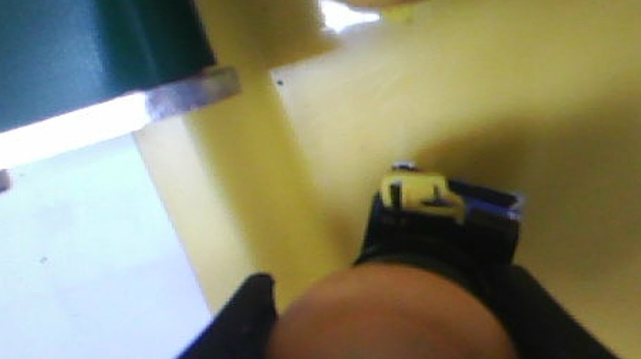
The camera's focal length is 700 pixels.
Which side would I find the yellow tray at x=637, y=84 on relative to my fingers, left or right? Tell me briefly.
For the yellow tray, it's right.
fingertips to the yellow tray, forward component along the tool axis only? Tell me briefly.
Around 67 mm to go.
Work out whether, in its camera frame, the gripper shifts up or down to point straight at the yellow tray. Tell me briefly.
In the picture, up.
